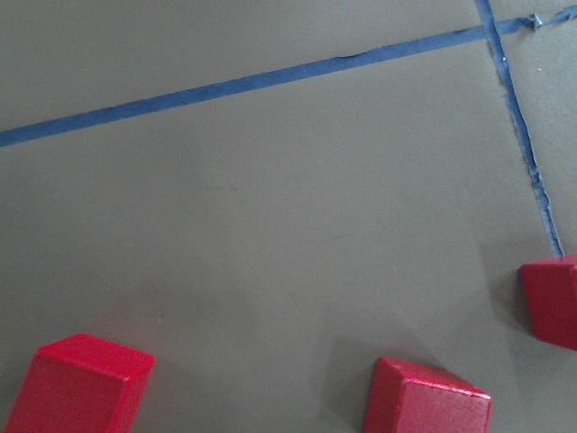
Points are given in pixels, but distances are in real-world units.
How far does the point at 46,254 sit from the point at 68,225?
0.023 meters

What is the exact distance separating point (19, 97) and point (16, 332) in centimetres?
15.1

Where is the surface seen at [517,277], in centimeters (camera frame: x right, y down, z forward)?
(15.3, 3.9, 27.9)

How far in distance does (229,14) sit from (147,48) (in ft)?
0.198

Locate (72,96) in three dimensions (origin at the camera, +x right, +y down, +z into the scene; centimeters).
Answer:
(-14.3, -8.1, 27.6)

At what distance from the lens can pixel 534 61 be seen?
29.7 cm

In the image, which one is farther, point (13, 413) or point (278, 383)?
point (278, 383)

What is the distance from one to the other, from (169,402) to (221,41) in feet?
0.780

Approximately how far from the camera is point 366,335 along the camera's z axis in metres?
0.270

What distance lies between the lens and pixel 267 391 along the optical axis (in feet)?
0.859

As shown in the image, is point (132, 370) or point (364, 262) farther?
point (364, 262)

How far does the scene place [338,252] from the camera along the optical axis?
10.80 inches

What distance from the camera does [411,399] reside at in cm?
21.9

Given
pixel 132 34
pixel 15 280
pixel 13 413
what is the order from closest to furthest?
pixel 13 413, pixel 15 280, pixel 132 34

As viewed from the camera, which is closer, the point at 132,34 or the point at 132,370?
the point at 132,370

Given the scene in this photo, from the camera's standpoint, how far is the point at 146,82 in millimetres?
280

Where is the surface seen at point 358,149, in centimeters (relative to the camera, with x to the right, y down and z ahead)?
(4.7, -4.7, 28.3)

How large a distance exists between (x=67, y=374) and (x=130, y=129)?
153mm

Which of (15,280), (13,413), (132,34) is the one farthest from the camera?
(132,34)

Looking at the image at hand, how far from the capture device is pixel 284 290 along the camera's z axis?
0.270 m

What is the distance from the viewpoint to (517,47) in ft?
0.976

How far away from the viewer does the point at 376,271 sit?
0.274m

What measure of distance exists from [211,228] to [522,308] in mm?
211
